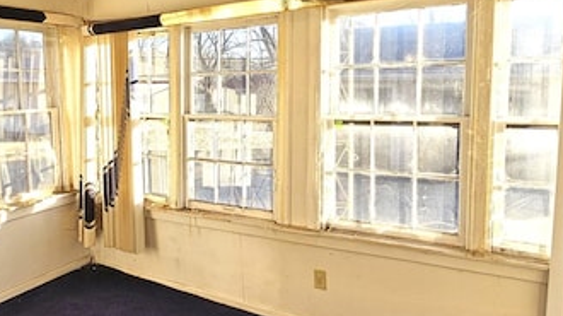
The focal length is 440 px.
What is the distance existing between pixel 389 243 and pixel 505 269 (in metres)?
0.57

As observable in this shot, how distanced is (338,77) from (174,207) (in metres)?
1.59

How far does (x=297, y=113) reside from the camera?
2755mm

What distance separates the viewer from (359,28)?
2.58m

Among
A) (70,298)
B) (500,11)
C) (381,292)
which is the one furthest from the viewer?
(70,298)

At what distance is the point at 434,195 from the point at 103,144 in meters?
2.49

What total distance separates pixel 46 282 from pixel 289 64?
2.62 meters

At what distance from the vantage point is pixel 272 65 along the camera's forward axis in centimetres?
287

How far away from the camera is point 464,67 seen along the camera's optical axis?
2369 mm

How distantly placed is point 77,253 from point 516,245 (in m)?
3.29

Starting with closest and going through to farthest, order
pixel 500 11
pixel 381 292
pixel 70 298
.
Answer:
1. pixel 500 11
2. pixel 381 292
3. pixel 70 298

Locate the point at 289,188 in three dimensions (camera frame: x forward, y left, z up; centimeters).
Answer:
(286, -4, -18)

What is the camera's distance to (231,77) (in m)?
3.04

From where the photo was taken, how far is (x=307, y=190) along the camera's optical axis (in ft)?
9.18

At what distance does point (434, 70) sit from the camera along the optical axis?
2447 mm

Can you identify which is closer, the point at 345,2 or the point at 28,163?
the point at 345,2

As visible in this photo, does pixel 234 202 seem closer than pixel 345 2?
No

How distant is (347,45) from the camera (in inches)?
104

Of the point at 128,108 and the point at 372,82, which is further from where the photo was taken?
the point at 128,108

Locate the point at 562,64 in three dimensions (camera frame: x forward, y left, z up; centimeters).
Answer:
(214, -131, 46)

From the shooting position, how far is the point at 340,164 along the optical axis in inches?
109

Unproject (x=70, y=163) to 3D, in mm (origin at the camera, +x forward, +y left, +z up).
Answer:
(3578, 1794, -33)

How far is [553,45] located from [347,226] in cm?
146
